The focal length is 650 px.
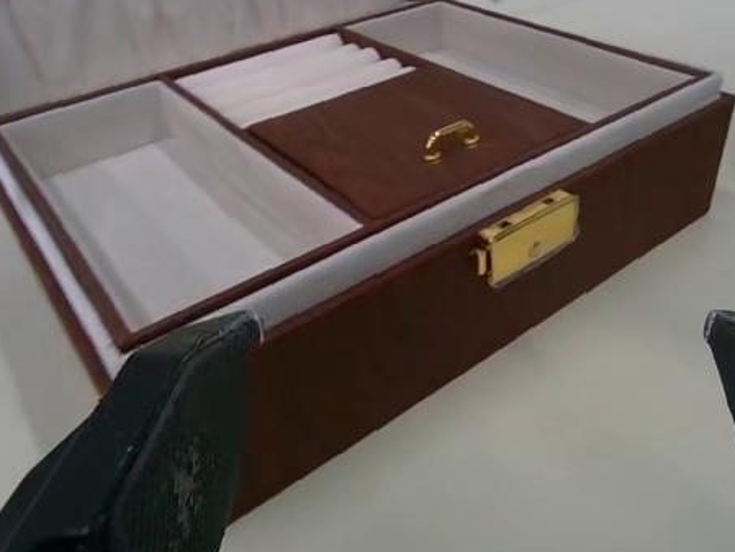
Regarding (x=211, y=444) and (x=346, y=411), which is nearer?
(x=211, y=444)

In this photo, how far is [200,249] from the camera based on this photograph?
19.2 centimetres

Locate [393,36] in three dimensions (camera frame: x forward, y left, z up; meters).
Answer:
(0.310, -0.013, 0.116)

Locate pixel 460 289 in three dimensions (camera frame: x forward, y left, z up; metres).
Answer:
(0.171, -0.025, -0.003)

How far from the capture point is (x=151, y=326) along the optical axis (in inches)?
5.33

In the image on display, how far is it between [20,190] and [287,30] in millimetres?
166

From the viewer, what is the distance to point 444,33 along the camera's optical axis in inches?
12.80

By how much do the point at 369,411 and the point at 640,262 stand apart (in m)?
0.12

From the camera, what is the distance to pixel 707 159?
227 millimetres

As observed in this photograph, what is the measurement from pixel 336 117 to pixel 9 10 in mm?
142

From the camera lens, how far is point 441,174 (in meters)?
0.17

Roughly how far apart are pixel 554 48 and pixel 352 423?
0.617ft

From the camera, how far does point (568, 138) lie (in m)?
0.18

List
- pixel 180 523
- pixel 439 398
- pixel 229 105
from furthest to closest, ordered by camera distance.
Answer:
pixel 229 105
pixel 439 398
pixel 180 523

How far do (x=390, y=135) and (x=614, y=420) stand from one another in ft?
0.35

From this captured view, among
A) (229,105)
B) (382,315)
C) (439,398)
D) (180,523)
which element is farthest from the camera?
(229,105)

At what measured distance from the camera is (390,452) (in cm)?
17.6

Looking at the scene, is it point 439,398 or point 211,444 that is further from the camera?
point 439,398

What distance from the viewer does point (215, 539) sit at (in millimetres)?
82

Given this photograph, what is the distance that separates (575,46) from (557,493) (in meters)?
0.18

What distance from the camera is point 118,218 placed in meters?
0.22

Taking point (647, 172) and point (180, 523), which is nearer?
point (180, 523)

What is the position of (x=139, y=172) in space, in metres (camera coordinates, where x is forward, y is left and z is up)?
(0.245, 0.083, 0.038)
